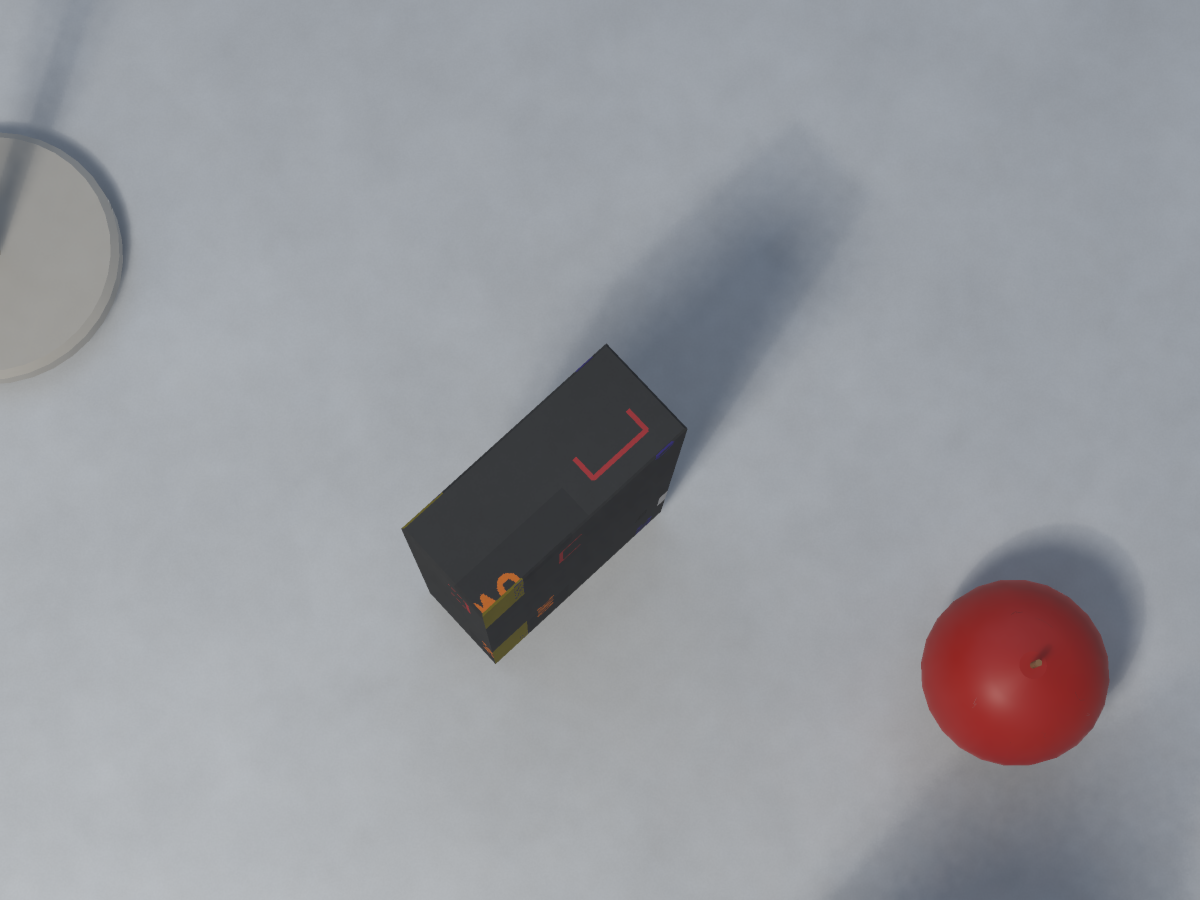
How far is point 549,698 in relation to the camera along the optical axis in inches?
35.38

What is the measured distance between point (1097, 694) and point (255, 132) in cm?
41.8

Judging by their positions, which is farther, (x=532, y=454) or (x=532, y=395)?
(x=532, y=395)

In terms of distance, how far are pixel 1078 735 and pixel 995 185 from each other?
0.791 ft

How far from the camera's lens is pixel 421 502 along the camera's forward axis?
2.992ft

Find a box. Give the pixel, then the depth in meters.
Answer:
(548, 503), 0.730 meters

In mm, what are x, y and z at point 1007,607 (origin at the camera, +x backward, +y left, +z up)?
(-849, -157, -60)

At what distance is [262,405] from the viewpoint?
91.8cm

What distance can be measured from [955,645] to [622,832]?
0.155 metres

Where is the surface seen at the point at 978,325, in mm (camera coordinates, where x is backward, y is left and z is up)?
(-931, -159, 52)

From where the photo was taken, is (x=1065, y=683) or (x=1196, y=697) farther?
(x=1196, y=697)

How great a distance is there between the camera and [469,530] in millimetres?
727

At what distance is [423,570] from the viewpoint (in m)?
0.812

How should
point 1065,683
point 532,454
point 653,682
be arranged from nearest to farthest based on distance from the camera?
point 532,454 < point 1065,683 < point 653,682

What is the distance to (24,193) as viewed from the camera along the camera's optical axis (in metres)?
0.918

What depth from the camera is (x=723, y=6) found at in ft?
3.131

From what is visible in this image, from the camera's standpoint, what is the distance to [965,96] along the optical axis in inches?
37.38

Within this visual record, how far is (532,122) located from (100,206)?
18.4 centimetres
